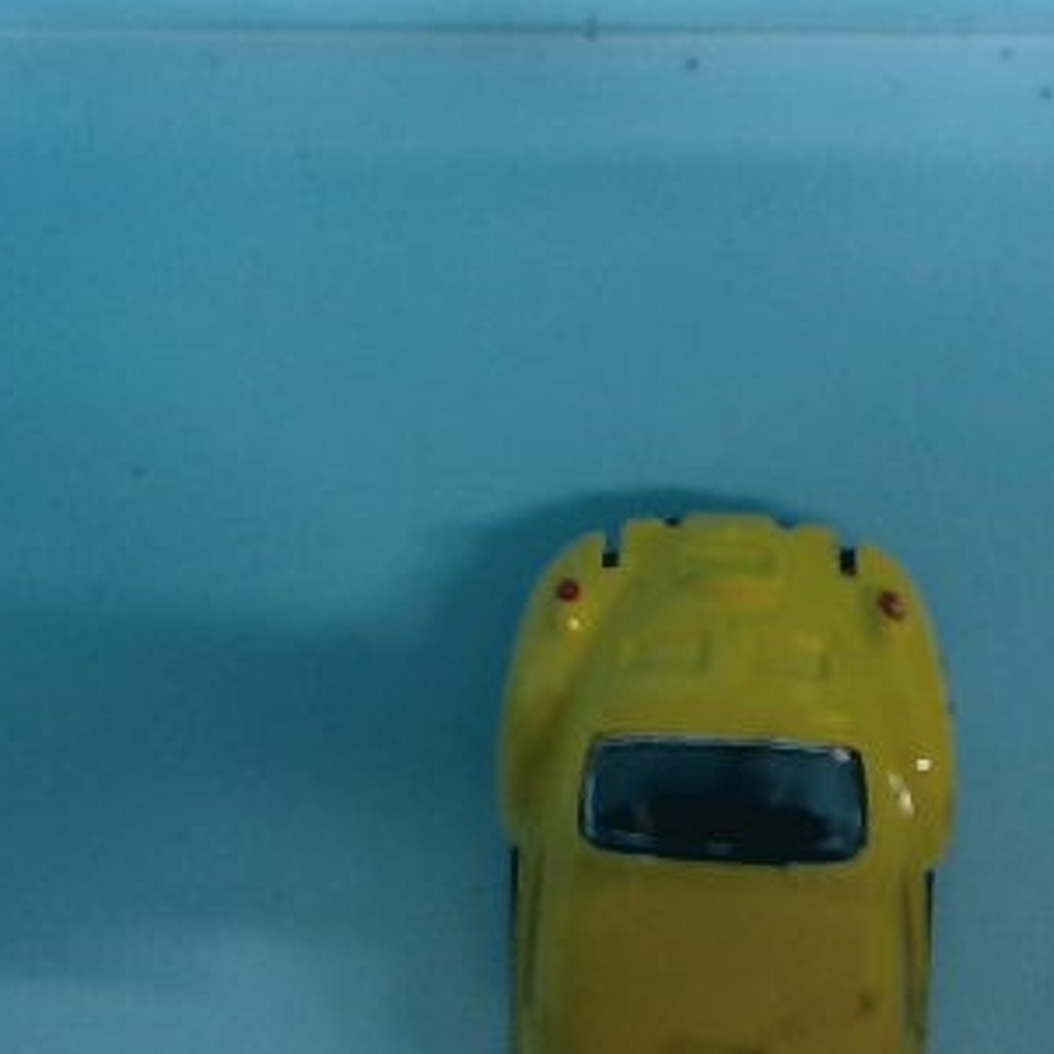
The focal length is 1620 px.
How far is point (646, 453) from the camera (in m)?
0.184
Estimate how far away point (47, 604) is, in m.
0.191
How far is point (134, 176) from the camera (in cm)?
18.4
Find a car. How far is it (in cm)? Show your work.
Pixel: (726, 740)
Endpoints: (509, 838), (947, 838)
Size in the image = 947 − 509 = 438 px
True size ≈ 4.2 cm
Distance = focal length × true size ÷ size in the image = 1620 × 4.2 ÷ 438 = 15.5 cm
